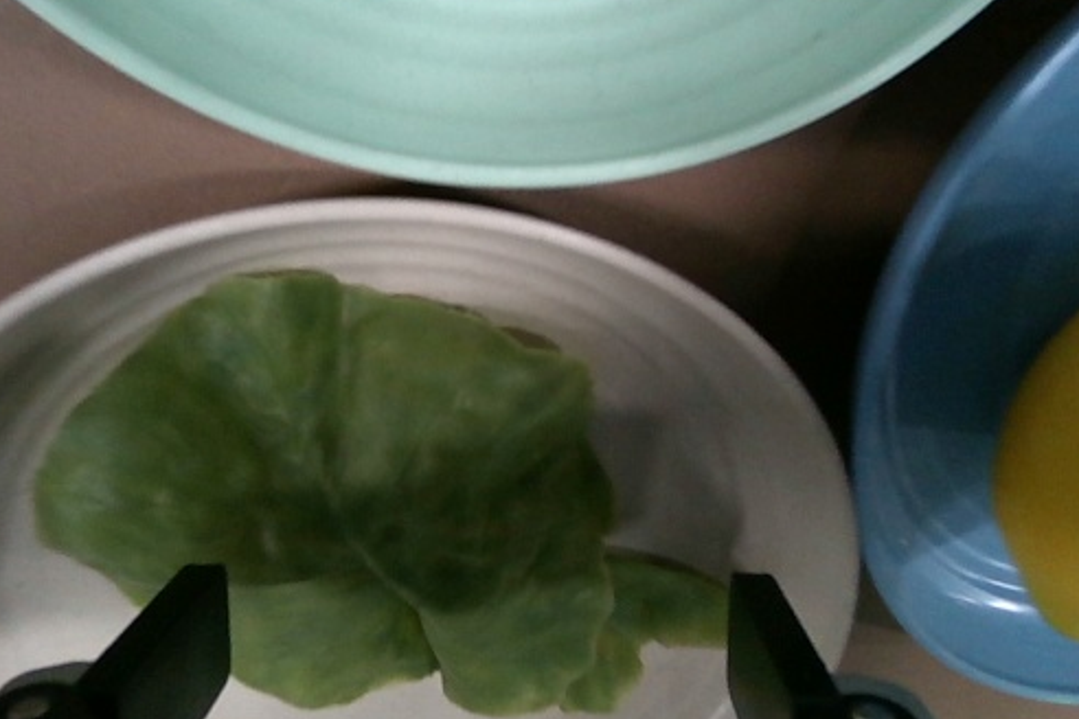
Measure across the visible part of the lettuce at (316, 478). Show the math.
True size ≈ 13.0 cm
Opposite edges: (101, 383), (686, 643)
Apparent size = √((686 - 101)² + (643 - 383)²) = 640 px
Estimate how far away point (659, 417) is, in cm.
17.4
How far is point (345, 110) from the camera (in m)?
0.123
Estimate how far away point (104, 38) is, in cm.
10.8
